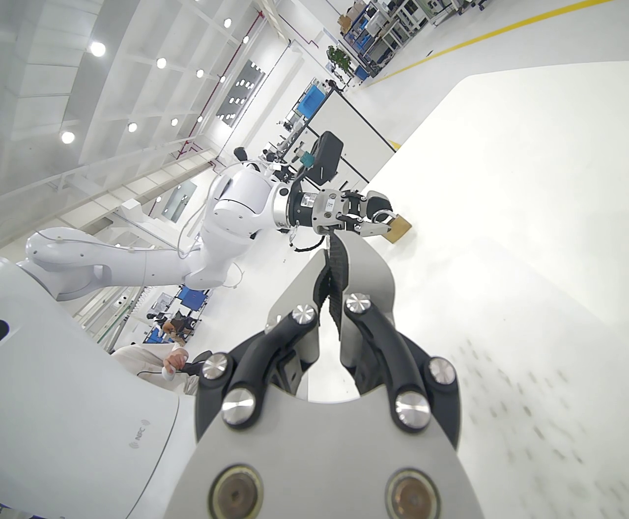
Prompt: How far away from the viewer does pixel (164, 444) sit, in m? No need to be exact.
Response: Measured from the camera, pixel (164, 444) is 0.31 meters away.

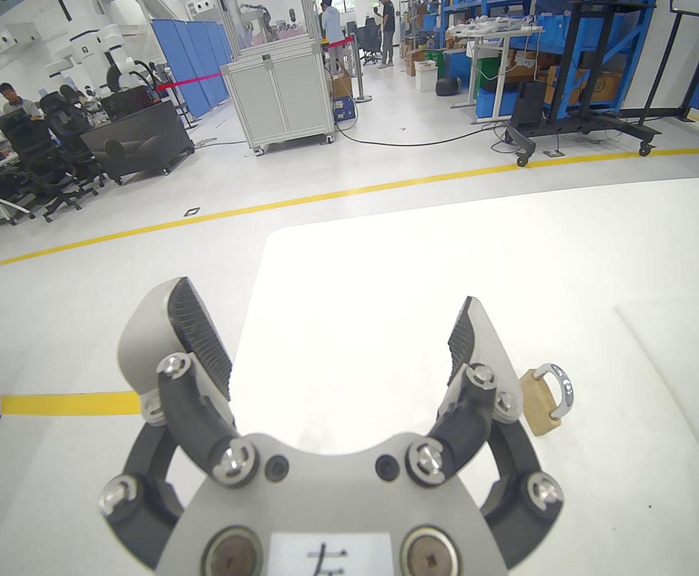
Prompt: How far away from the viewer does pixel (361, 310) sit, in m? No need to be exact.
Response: Measured from the camera, pixel (361, 310) is 0.33 meters away.

